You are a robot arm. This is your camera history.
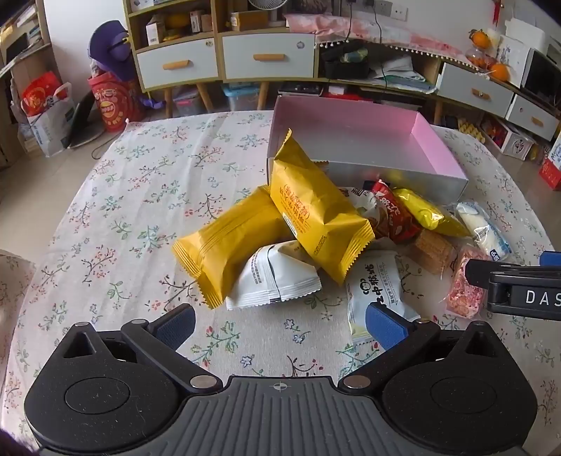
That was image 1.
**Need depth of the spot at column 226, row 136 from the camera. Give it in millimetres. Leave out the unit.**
394

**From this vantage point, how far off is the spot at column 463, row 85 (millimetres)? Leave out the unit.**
805

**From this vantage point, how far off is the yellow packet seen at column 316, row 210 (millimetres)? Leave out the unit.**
178

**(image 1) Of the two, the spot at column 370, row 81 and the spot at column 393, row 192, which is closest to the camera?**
spot at column 393, row 192

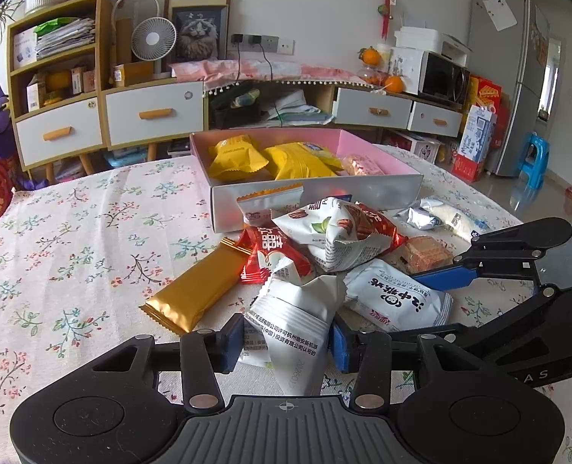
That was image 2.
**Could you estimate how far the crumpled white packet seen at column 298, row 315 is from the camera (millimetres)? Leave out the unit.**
120

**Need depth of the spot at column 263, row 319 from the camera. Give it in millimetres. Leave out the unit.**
122

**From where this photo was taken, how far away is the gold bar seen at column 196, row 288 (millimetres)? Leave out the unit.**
187

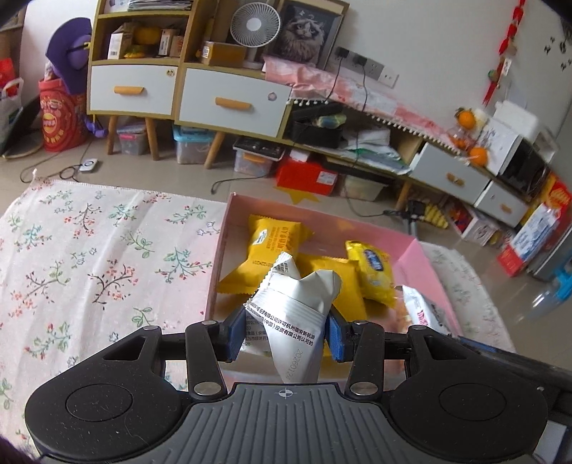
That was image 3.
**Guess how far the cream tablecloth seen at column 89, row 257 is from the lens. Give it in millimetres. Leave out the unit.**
222

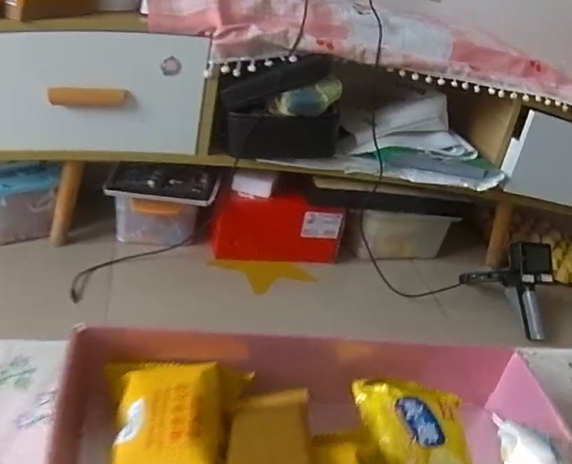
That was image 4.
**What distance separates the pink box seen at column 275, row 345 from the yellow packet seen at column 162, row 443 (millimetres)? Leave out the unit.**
95

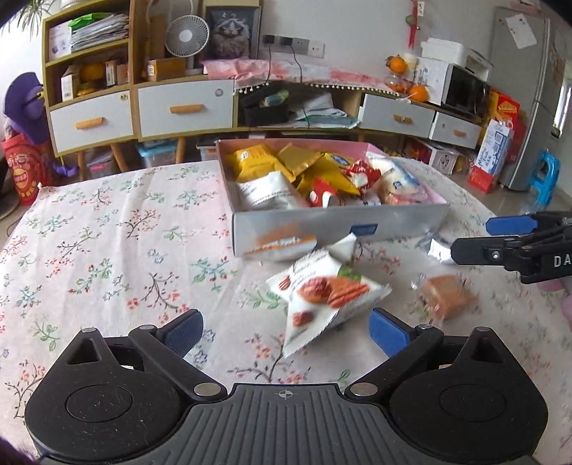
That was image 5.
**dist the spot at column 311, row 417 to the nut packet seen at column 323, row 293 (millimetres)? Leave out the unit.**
115

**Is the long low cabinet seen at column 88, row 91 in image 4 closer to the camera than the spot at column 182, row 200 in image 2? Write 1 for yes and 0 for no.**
0

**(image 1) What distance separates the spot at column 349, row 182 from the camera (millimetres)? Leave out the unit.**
284

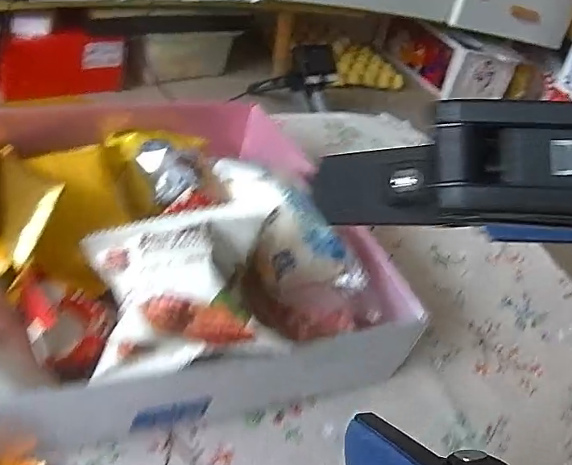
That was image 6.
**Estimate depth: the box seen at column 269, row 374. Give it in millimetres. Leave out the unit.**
240

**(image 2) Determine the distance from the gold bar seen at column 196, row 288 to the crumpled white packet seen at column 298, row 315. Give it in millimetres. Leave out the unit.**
95

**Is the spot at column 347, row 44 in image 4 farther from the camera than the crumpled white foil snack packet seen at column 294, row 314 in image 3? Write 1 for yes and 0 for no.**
1

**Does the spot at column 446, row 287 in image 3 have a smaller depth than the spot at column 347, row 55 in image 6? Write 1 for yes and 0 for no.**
1

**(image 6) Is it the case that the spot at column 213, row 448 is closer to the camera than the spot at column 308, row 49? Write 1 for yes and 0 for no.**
1

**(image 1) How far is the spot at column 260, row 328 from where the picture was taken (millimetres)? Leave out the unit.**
209

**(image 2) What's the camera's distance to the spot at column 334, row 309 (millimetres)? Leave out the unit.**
130

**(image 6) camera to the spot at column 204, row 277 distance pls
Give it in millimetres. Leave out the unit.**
211

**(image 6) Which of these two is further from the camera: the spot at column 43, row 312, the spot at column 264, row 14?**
spot at column 264, row 14

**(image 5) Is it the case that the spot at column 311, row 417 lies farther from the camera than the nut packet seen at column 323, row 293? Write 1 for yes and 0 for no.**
0

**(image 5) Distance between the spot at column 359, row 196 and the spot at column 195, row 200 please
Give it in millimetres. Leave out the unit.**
195

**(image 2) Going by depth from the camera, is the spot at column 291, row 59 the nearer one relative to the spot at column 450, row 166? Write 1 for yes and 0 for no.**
1

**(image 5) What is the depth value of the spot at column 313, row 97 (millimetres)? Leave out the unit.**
1043

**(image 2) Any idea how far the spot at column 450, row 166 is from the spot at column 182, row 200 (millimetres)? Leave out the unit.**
1810

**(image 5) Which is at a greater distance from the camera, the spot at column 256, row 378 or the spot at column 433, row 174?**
spot at column 433, row 174

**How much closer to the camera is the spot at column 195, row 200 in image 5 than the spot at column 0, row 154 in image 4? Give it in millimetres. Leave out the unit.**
570

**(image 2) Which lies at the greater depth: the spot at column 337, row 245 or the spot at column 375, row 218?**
spot at column 375, row 218

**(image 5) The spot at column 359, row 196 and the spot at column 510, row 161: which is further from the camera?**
spot at column 510, row 161

